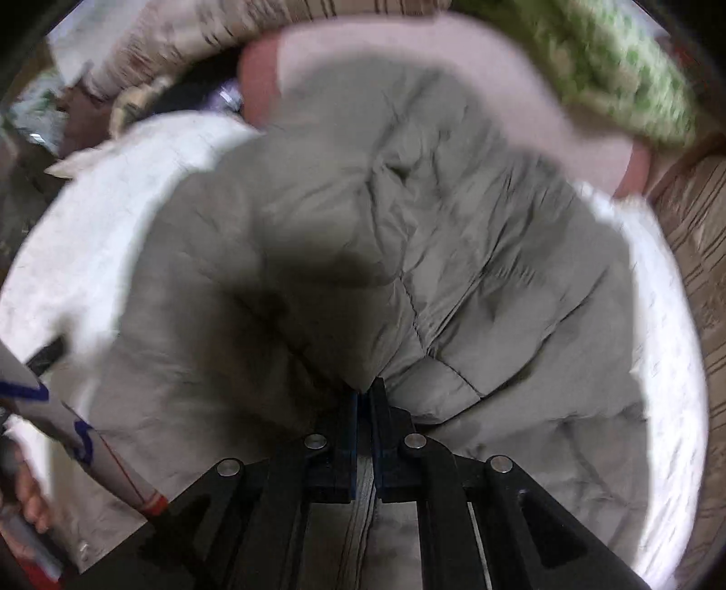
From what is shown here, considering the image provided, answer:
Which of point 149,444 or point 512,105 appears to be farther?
point 512,105

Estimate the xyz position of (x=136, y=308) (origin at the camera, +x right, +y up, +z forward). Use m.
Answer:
(-0.174, 0.004, 0.168)

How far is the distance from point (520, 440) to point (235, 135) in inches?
20.07

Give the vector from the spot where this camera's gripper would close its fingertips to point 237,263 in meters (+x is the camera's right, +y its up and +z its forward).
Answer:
(-0.081, 0.070, 0.043)

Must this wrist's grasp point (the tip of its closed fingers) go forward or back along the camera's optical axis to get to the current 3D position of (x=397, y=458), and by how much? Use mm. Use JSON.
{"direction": "back", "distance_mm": 59}

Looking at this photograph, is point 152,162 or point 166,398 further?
point 152,162

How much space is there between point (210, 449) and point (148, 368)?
0.080 metres

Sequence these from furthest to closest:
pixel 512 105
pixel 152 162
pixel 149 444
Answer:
pixel 152 162 → pixel 512 105 → pixel 149 444

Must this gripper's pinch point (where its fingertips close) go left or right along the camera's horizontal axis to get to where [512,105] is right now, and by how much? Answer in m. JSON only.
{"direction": "right", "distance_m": 0.228}

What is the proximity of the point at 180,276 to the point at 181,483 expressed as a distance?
14.6 centimetres

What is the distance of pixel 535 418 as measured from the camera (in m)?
0.154

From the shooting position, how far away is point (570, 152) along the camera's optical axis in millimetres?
298

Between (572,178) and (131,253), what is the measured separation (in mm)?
672

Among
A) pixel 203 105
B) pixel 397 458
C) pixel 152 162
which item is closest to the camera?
pixel 397 458

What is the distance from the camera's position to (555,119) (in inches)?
10.54

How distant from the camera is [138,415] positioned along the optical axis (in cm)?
14.8

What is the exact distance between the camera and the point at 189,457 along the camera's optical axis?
0.459ft

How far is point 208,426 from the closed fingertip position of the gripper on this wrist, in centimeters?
10.5

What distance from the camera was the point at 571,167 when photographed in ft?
1.046

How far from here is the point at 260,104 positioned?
1.130 feet

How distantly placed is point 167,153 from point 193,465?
1.519 feet

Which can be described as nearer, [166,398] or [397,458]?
[397,458]

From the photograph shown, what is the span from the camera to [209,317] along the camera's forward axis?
6.57 inches

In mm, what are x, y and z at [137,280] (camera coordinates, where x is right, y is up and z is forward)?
(-180, 26, 174)

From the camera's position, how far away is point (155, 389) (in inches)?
6.20

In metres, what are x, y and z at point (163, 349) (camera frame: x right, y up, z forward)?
(-0.142, -0.026, 0.166)
